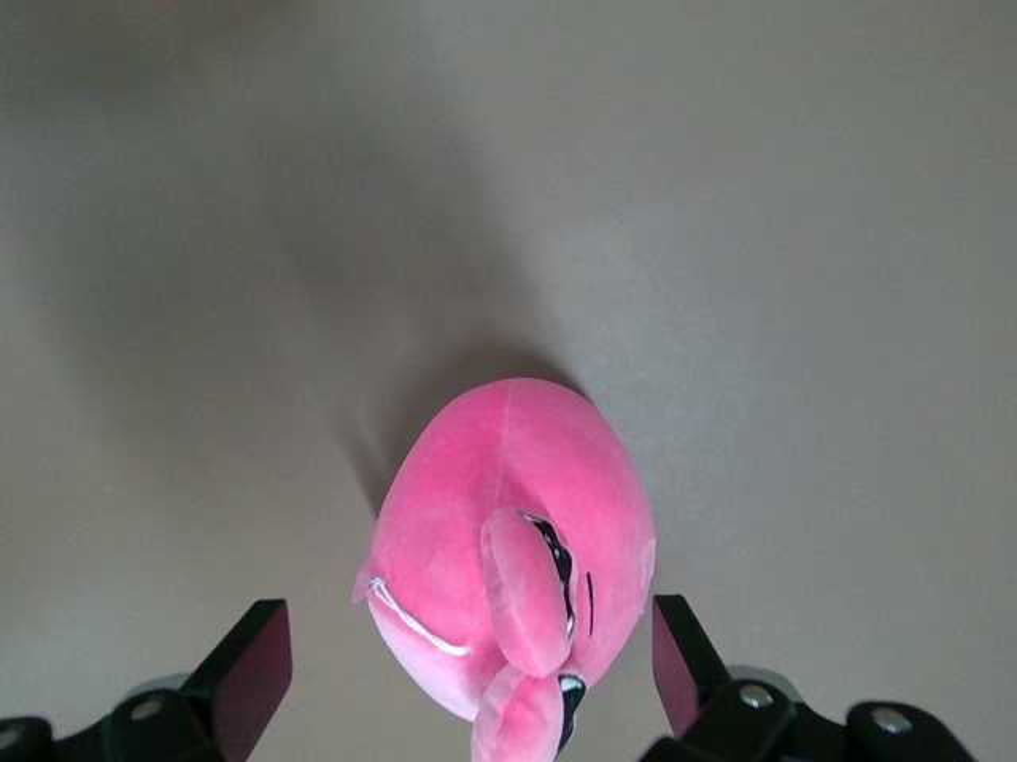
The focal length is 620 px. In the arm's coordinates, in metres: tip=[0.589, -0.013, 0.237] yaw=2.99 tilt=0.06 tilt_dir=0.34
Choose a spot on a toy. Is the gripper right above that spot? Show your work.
Toy: at (509, 540)
Where the gripper would land: (499, 479)
Error right in the picture ≈ 0.006 m
Error up in the picture ≈ -0.009 m
Picture right, in the arm's axes = (cos(yaw), sin(yaw)) = (cos(2.99), sin(2.99)) = (-0.989, 0.151)
Picture up, in the arm's axes = (-sin(yaw), cos(yaw)) = (-0.151, -0.989)
Move = error right * picture right + error up * picture up = 0.006 * (-0.989, 0.151) + (-0.009) * (-0.151, -0.989) = (-0.005, 0.010) m
Target = tip + move = (0.589, -0.013) + (-0.005, 0.010) = (0.584, -0.003) m
Distance to move = sqrt((-0.005)^2 + 0.010^2) = 0.011 m
Lined up (within 0.02 m)? 0.011 < 0.02, so yes
